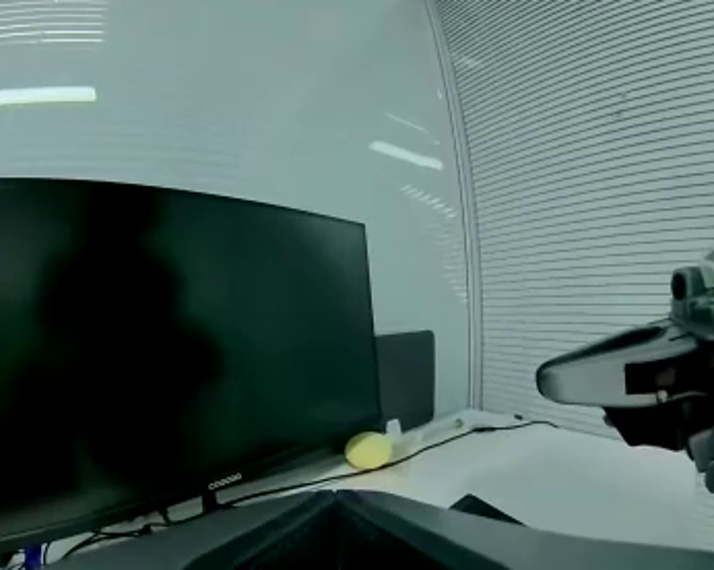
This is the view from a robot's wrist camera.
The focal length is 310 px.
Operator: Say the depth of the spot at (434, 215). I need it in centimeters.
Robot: 89.1 centimeters or so.
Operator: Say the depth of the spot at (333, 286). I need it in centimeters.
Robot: 50.6 centimeters or so.
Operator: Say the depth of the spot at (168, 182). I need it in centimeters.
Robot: 49.4 centimeters or so.
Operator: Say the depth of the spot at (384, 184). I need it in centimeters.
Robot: 79.2 centimeters or so.
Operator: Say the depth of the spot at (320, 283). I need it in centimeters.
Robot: 48.6 centimeters or so.
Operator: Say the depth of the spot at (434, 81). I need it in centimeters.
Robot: 99.6 centimeters or so.
